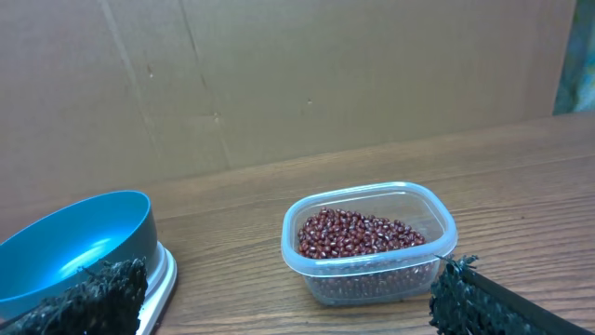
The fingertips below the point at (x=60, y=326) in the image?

No

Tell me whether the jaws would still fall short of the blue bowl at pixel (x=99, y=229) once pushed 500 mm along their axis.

No

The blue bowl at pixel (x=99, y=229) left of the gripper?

Yes

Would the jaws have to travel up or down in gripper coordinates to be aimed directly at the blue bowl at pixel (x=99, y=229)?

Down

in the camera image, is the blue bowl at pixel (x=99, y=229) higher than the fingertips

Yes

